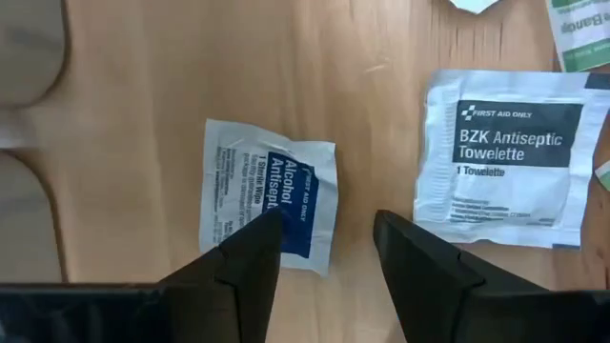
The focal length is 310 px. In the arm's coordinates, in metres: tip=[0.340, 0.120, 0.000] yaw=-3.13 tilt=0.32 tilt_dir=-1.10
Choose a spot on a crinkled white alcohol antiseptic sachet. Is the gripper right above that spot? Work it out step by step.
Crinkled white alcohol antiseptic sachet: pixel (269, 194)
Where the gripper would land: (335, 228)
Error right in the image ≈ -0.023 m
Error up in the image ≈ 0.012 m
Image right, in the arm's axes = (cos(yaw), sin(yaw)) = (cos(-3.13), sin(-3.13)) = (-1.000, -0.012)
Image up, in the arm's axes = (-sin(yaw), cos(yaw)) = (0.012, -1.000)
Move = error right × image right + error up × image up = -0.023 × (-1.000, -0.012) + 0.012 × (0.012, -1.000) = (0.023, -0.012) m
Goal = tip + move = (0.340, 0.120) + (0.023, -0.012) = (0.363, 0.108) m
Length of the move = √(0.023² + (-0.012)²) = 0.026 m
Lined up (within 0.02 m)? 0.026 ≥ 0.02, so no
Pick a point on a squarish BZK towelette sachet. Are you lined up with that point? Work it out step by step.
Squarish BZK towelette sachet: pixel (504, 156)
Where the gripper would land: (335, 228)
Error right in the image ≈ 0.052 m
Error up in the image ≈ 0.025 m
Image right, in the arm's axes = (cos(yaw), sin(yaw)) = (cos(-3.13), sin(-3.13)) = (-1.000, -0.012)
Image up, in the arm's axes = (-sin(yaw), cos(yaw)) = (0.012, -1.000)
Move = error right × image right + error up × image up = 0.052 × (-1.000, -0.012) + 0.025 × (0.012, -1.000) = (-0.052, -0.026) m
Goal = tip + move = (0.340, 0.120) + (-0.052, -0.026) = (0.288, 0.094) m
Length of the move = √((-0.052)² + (-0.026)²) = 0.058 m
Lined up (within 0.02 m)? 0.058 ≥ 0.02, so no
